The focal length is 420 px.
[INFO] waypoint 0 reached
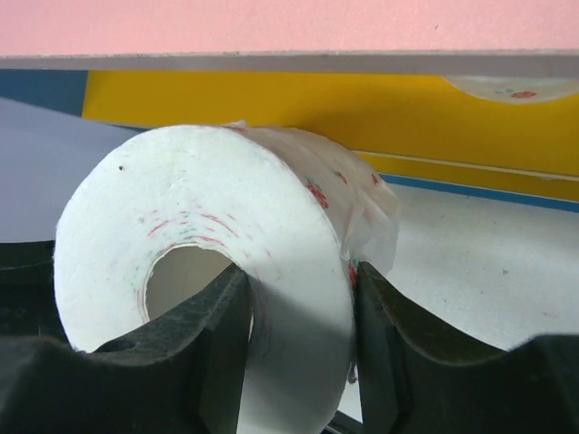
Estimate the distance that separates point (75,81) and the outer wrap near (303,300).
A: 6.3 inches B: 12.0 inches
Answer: B
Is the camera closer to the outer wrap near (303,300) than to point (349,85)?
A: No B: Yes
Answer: B
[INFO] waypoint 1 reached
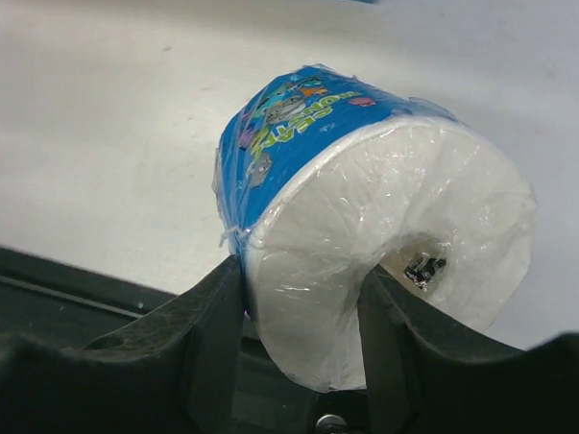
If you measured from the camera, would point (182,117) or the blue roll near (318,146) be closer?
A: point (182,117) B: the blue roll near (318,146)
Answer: B
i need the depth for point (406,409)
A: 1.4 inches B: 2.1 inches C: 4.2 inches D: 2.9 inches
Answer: D
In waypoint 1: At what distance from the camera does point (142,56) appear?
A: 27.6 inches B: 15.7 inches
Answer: B
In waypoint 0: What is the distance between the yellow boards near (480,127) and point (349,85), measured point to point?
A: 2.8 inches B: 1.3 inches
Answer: A
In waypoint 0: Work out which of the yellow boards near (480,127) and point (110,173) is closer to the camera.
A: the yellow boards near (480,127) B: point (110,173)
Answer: B
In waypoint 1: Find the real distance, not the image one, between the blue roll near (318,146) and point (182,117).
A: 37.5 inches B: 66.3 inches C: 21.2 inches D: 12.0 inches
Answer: D
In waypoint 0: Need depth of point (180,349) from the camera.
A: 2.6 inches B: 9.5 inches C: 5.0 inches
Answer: A
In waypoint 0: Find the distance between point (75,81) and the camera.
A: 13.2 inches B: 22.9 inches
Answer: A
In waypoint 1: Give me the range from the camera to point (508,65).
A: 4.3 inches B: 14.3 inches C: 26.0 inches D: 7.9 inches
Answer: B
